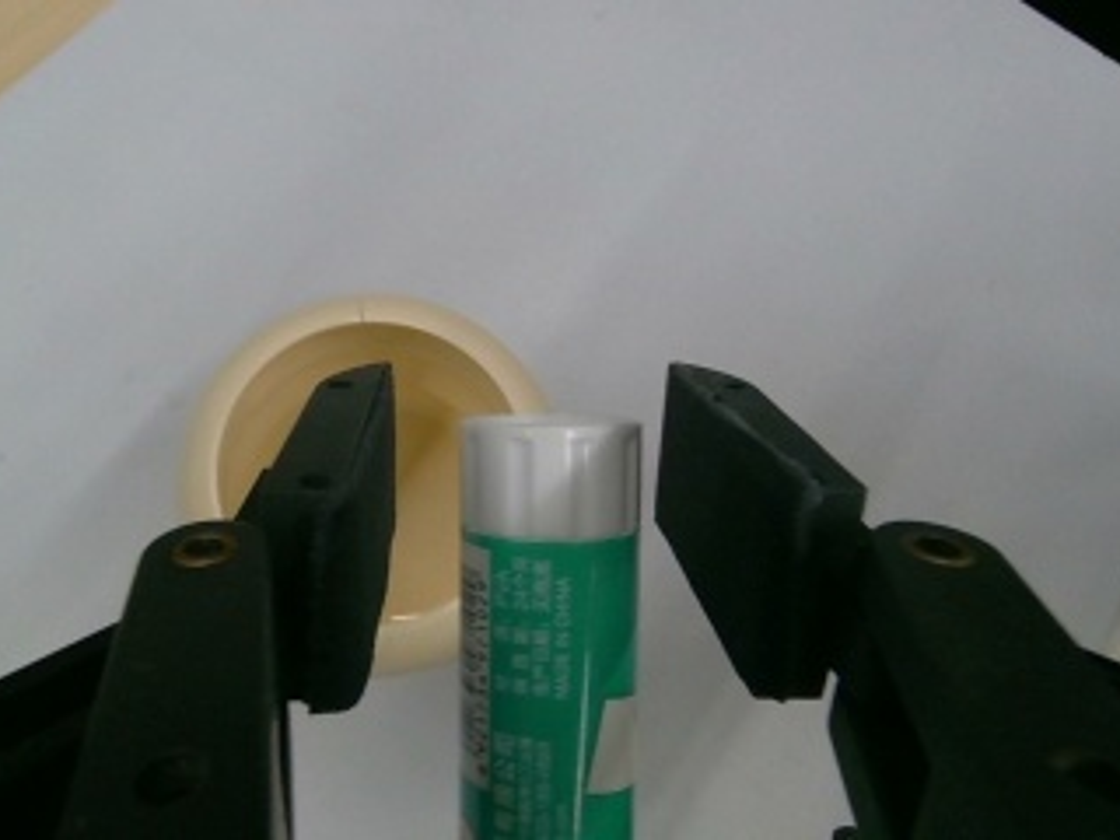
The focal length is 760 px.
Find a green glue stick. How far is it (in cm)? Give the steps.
Pixel: (551, 593)
Endpoints: (464, 626), (635, 628)
Span in the image = √((635 - 464)² + (628 - 626)²) = 171 px
Physical span ≈ 2.2 cm
Distance = focal length × physical span / span in the image = 760 × 2.2 / 171 = 9.8 cm
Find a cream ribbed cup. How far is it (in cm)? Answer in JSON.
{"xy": [264, 376], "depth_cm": 19.8}
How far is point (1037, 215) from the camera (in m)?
0.360
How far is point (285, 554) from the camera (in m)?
0.078
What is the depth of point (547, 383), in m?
0.307
